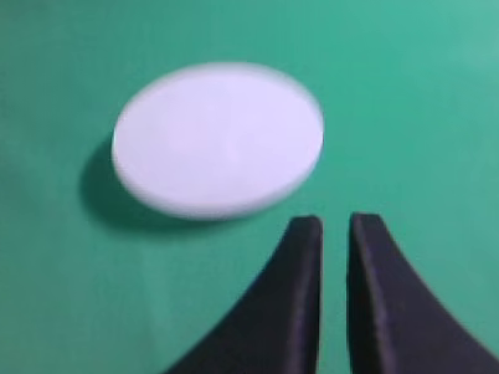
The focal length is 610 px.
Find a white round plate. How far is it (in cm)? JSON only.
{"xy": [217, 141], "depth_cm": 34.8}
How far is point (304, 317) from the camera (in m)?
0.082
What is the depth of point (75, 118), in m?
0.390
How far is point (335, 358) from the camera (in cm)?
24.7
